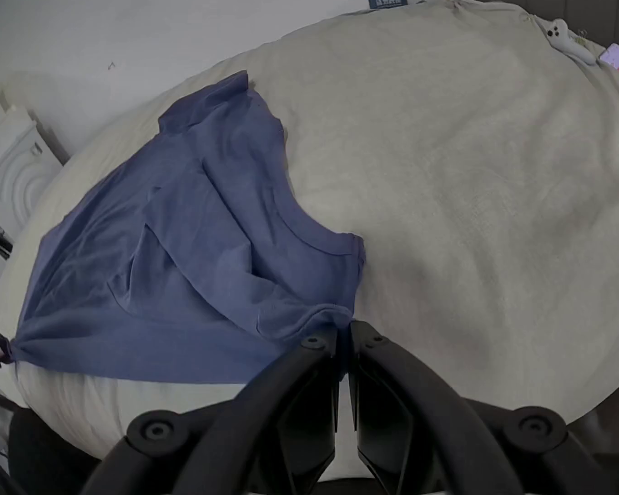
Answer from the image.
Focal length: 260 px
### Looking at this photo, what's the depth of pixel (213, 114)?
~34.6 cm

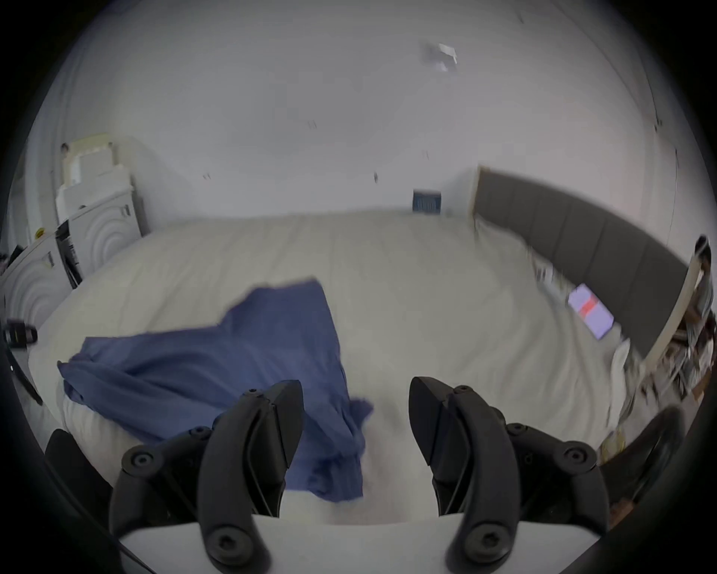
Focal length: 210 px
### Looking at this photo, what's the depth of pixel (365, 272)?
~50.7 cm

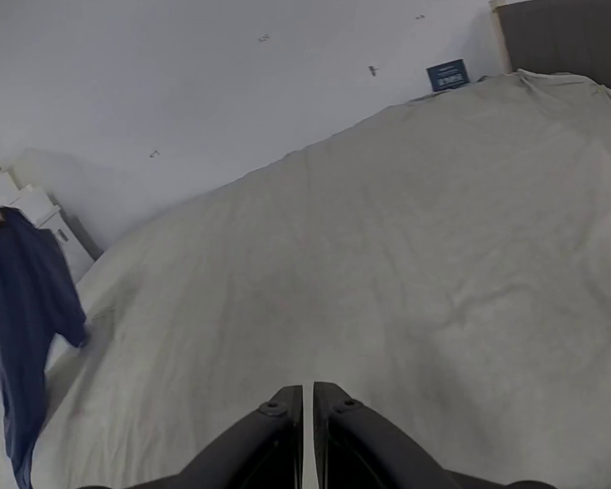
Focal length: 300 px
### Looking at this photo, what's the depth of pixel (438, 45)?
~97.8 cm

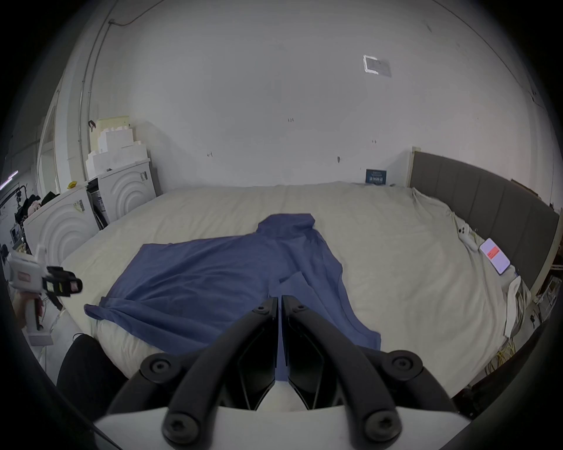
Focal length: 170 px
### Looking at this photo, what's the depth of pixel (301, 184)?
~121.2 cm

